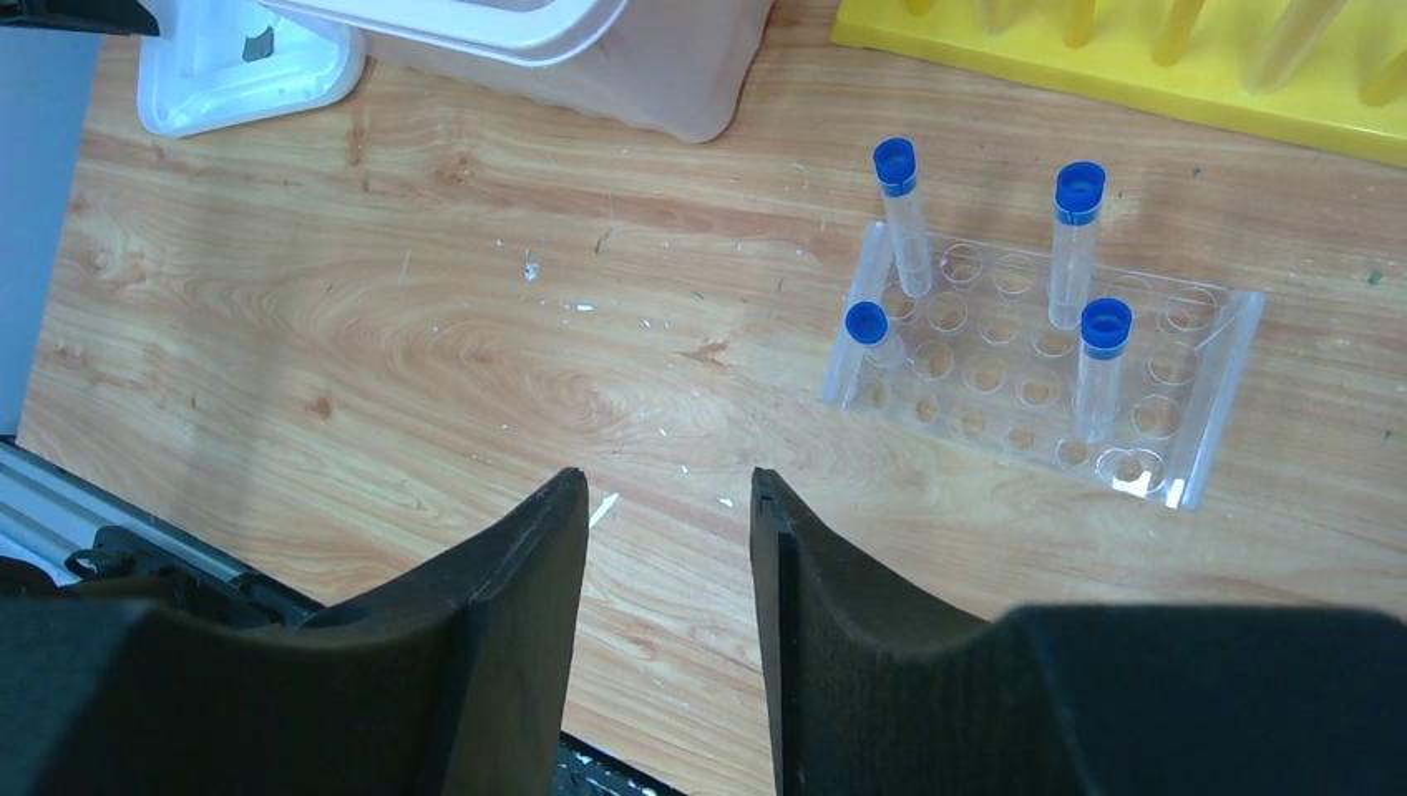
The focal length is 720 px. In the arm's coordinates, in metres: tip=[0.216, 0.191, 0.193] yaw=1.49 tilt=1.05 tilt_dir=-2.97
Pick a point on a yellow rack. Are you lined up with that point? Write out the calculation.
Yellow rack: pixel (1281, 70)
Where the gripper would land if it went straight down: (849, 488)
Error right in the picture ≈ 0.155 m
Error up in the picture ≈ 0.139 m
Picture right, in the arm's axes = (cos(yaw), sin(yaw)) = (cos(1.49), sin(1.49)) = (0.081, 0.997)
Picture up, in the arm's axes = (-sin(yaw), cos(yaw)) = (-0.997, 0.081)
Move = error right * picture right + error up * picture up = 0.155 * (0.081, 0.997) + 0.139 * (-0.997, 0.081) = (-0.126, 0.166) m
Goal = tip + move = (0.216, 0.191) + (-0.126, 0.166) = (0.090, 0.357) m
Distance to move = sqrt((-0.126)^2 + 0.166^2) = 0.208 m
Lined up (within 0.02 m)? 0.208 >= 0.02, so no
